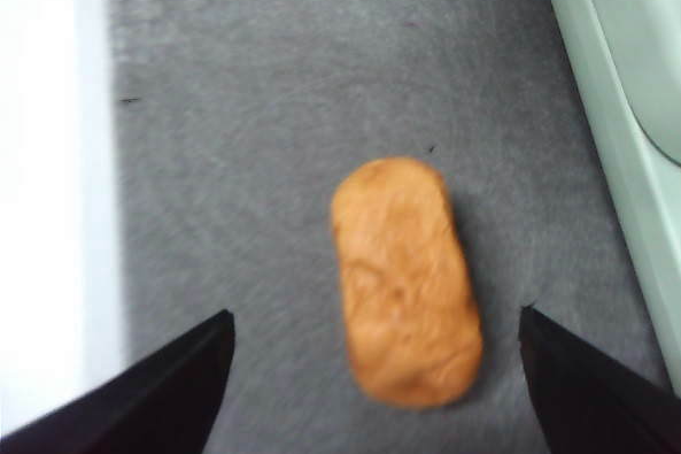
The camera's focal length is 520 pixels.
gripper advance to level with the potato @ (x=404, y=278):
6 cm.
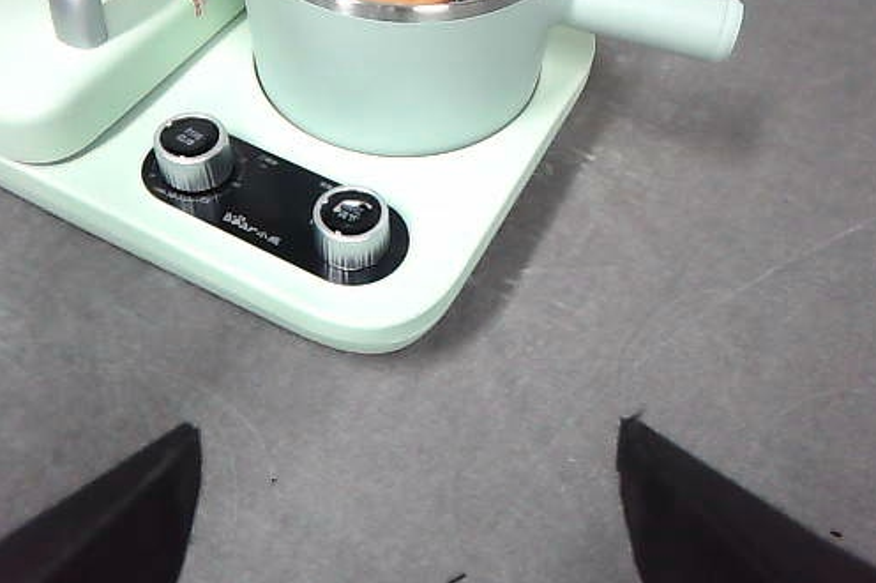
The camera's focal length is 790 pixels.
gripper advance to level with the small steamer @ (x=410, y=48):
24 cm.
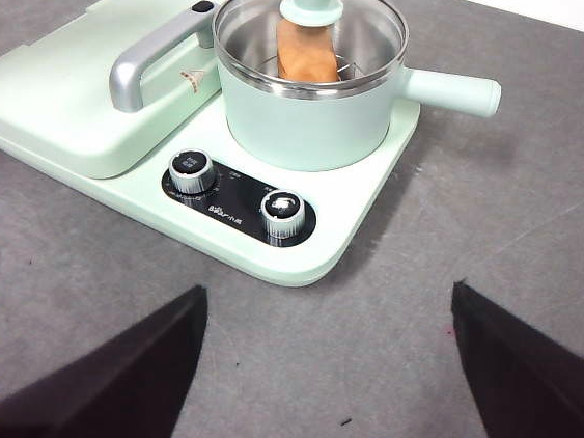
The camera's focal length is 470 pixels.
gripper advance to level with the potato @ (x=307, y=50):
28 cm.
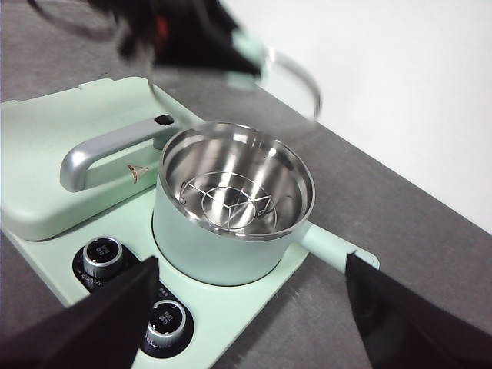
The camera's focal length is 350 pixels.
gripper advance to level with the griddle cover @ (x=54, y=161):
23 cm.
